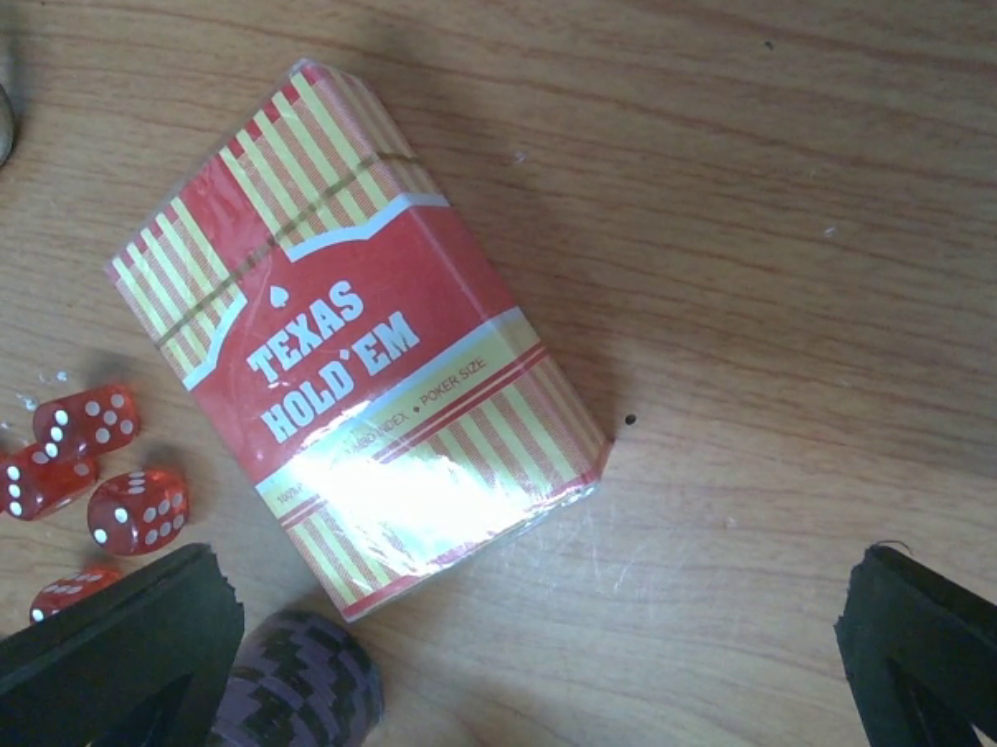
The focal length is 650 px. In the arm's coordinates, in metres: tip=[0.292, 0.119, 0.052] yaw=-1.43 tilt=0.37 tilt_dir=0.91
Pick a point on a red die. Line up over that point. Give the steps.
Red die: at (96, 421)
Going straight down, the gripper lands at: (568, 517)
Error right in the image ≈ -0.116 m
Error up in the image ≈ 0.005 m
Image right, in the arm's axes = (cos(yaw), sin(yaw)) = (cos(-1.43), sin(-1.43)) = (0.140, -0.990)
Image up, in the arm's axes = (-sin(yaw), cos(yaw)) = (0.990, 0.140)
Move = error right × image right + error up × image up = -0.116 × (0.140, -0.990) + 0.005 × (0.990, 0.140) = (-0.011, 0.116) m
Target = tip + move = (0.292, 0.119) + (-0.011, 0.116) = (0.281, 0.235) m
Distance to move = √((-0.011)² + 0.116²) = 0.117 m
Already lined up (within 0.02 m)? 0.117 ≥ 0.02, so no
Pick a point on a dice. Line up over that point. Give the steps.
Dice: at (137, 512)
Going straight down, the gripper lands at: (568, 517)
Error right in the image ≈ -0.105 m
Error up in the image ≈ -0.014 m
Image right, in the arm's axes = (cos(yaw), sin(yaw)) = (cos(-1.43), sin(-1.43)) = (0.140, -0.990)
Image up, in the arm's axes = (-sin(yaw), cos(yaw)) = (0.990, 0.140)
Move = error right × image right + error up × image up = -0.105 × (0.140, -0.990) + (-0.014) × (0.990, 0.140) = (-0.029, 0.102) m
Target = tip + move = (0.292, 0.119) + (-0.029, 0.102) = (0.263, 0.221) m
Distance to move = √((-0.029)² + 0.102²) = 0.106 m
Already lined up (within 0.02 m)? 0.106 ≥ 0.02, so no
